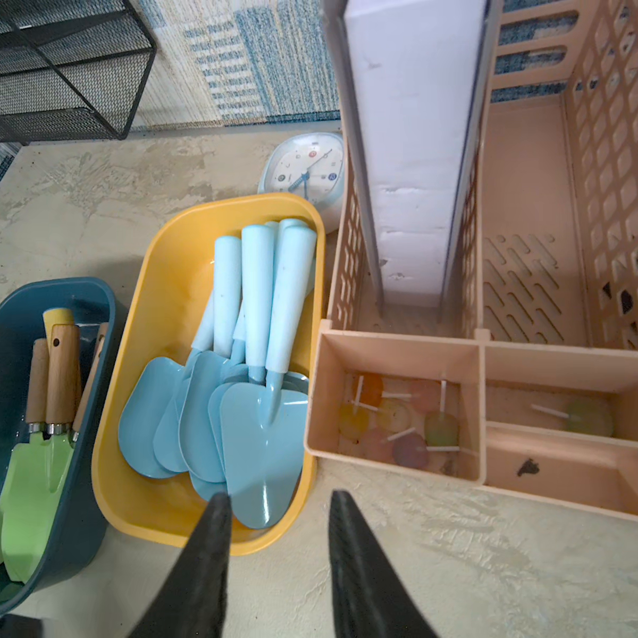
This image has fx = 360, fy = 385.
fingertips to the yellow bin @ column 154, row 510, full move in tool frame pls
left 89 mm / down 142 mm / forward 107 mm
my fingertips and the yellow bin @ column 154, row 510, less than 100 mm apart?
no
